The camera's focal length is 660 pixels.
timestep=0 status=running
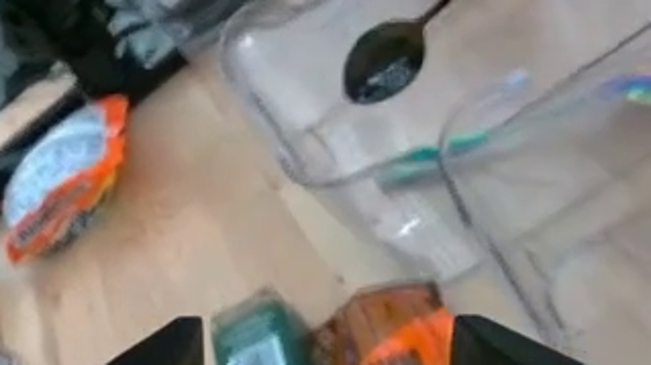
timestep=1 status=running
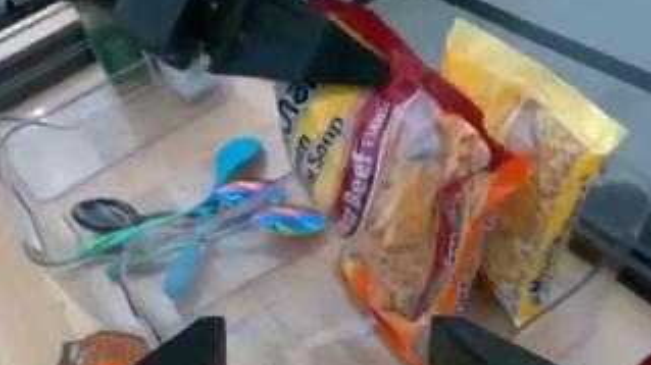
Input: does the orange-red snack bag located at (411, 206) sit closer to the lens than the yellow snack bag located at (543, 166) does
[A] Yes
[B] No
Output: [A]
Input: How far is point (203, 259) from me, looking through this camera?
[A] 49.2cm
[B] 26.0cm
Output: [A]
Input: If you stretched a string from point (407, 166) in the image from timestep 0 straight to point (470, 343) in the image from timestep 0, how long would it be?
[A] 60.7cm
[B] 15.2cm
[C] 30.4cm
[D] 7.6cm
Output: [C]
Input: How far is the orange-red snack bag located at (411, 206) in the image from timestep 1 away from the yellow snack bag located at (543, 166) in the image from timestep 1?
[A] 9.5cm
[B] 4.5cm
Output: [A]
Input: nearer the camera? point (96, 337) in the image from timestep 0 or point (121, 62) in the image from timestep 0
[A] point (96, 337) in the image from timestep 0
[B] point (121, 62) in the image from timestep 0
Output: [A]
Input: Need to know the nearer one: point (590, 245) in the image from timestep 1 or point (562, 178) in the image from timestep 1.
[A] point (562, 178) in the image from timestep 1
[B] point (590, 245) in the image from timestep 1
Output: [A]
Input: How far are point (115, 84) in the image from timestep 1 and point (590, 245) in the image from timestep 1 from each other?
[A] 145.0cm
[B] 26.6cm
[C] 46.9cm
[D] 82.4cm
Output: [C]
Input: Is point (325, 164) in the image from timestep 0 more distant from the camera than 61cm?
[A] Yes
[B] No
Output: [B]
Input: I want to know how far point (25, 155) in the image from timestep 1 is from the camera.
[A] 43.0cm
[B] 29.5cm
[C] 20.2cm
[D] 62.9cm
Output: [D]
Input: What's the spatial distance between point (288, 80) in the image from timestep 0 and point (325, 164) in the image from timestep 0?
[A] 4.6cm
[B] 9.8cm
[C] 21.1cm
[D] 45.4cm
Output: [B]
